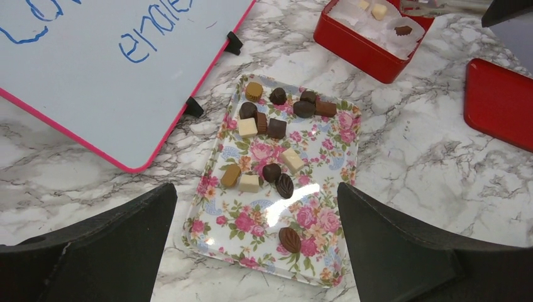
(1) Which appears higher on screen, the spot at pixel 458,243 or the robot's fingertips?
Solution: the robot's fingertips
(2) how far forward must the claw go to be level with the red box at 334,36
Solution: ~41.1cm
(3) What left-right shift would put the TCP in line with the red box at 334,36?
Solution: 13.2cm to the right
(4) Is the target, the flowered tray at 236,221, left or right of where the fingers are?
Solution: left
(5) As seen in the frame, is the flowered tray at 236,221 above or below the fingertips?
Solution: below
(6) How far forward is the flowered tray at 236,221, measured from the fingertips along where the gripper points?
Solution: ~8.5cm
